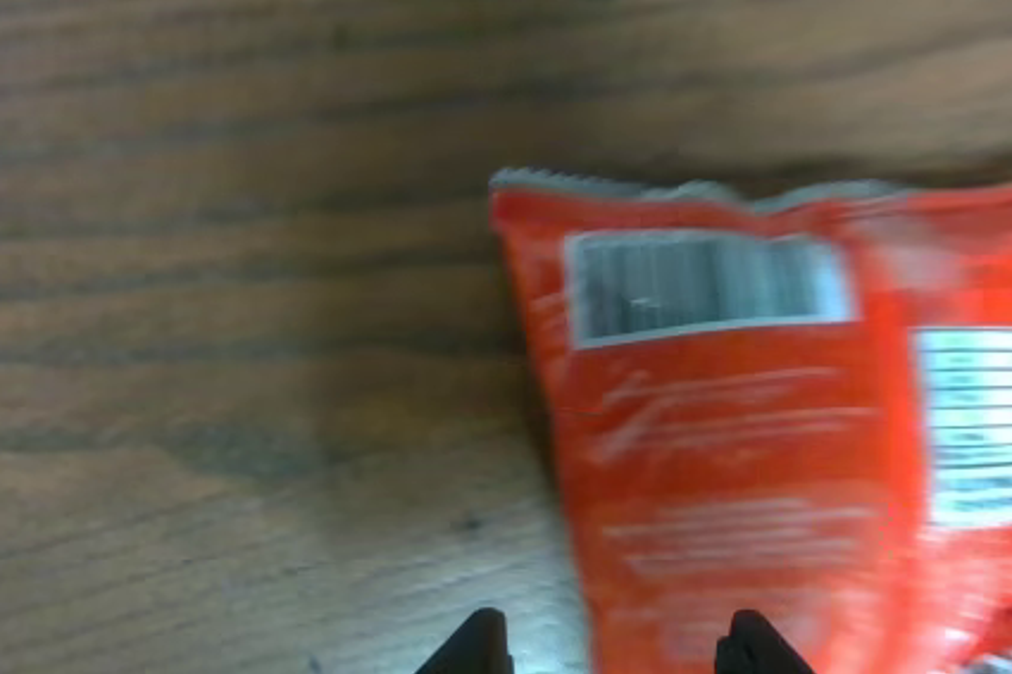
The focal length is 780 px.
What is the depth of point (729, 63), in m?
0.15
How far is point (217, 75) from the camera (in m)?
0.14
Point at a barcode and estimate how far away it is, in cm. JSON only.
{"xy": [663, 282], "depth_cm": 12.6}
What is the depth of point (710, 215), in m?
0.13
